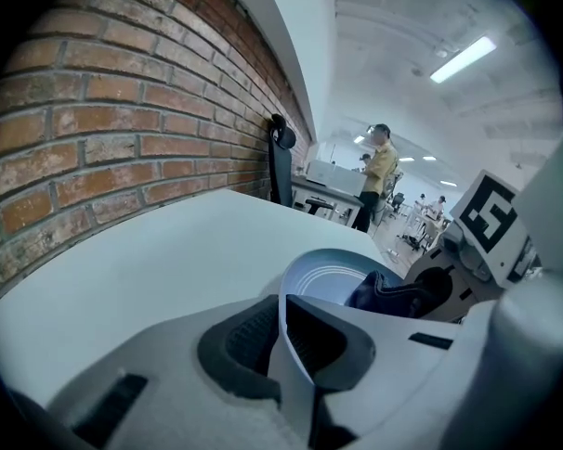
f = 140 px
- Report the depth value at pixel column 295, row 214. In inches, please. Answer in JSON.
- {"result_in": 19}
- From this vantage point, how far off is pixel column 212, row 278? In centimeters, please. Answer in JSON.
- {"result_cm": 19}
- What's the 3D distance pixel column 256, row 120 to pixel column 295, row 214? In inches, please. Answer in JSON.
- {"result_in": 21}
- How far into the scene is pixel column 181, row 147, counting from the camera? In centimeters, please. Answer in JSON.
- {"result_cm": 31}
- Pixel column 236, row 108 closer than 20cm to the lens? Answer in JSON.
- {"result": false}
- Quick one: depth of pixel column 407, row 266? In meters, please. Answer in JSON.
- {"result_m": 1.76}
